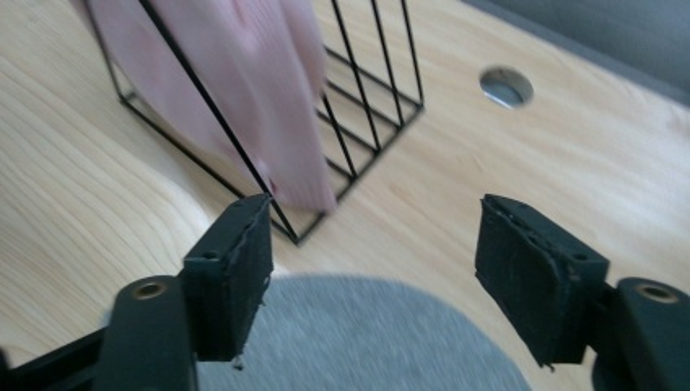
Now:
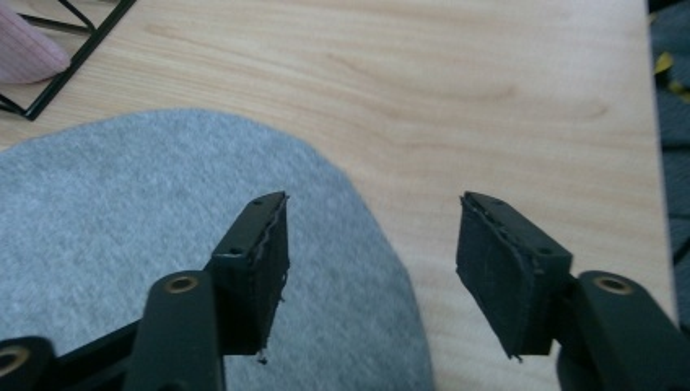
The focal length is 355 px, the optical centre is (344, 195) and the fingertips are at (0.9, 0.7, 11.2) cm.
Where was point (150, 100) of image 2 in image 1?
[390, 263]
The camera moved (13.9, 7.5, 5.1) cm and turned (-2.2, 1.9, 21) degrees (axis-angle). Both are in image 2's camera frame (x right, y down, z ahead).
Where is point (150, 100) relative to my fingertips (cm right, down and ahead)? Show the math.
In image 1: (390, 263)
Lens distortion: small
Without the rotation = (390, 263) rotated by (2.2, -1.9, -21) degrees = (397, 230)
Shift in x = 397 - 150 = 247 px
Pixels from centre = 397 - 344 = 53 px
Depth = (focal length × move right - pixels from centre × move ahead) / shift = (355 × 13.9 - 53 × 5.1) / 247 = (4934.5 - 270.3) / 247 = 4664.2 / 247 = 18.9 cm
Right of the camera = (x - centre x) × depth / focal length = (150 - 344) × 18.9 / 355 = -10.3 cm
Down from the camera = (y - centre y) × depth / focal length = (100 - 195) × 18.9 / 355 = -5.1 cm
Offset = (right, down, depth) - fingertips = (-10.3, -5.1, 18.9) - (0.9, 0.7, 11.2) = (-11.2, -5.8, 7.7) cm
Between the fingers? no
